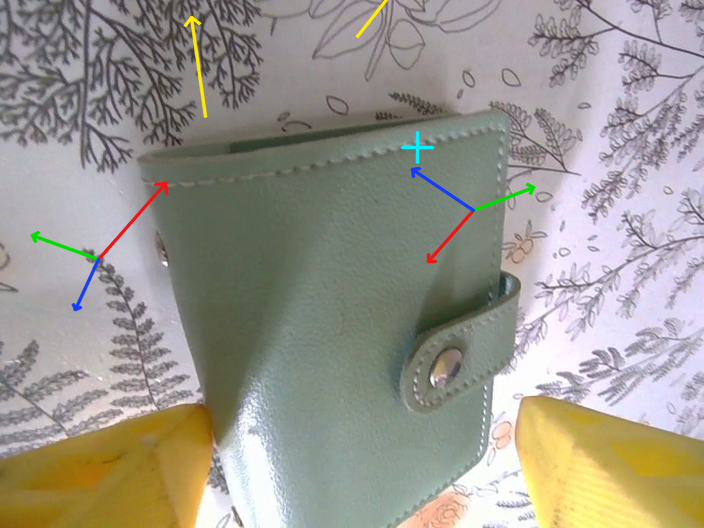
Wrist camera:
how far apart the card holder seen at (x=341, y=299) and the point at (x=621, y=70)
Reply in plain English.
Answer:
About 109 millimeters.
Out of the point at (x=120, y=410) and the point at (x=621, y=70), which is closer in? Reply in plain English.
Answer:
That would be the point at (x=120, y=410).
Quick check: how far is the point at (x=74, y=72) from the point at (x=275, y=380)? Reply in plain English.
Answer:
Around 64 millimeters.
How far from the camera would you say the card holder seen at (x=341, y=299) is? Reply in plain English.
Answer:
82 millimeters from the camera.
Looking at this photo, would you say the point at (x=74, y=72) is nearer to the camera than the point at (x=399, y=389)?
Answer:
yep
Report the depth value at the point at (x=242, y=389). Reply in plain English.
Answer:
Roughly 83 millimeters.
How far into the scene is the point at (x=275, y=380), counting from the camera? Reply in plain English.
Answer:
About 83 millimeters.
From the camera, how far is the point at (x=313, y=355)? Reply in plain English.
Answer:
Around 84 millimeters.
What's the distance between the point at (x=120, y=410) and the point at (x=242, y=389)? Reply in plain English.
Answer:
roughly 34 millimeters
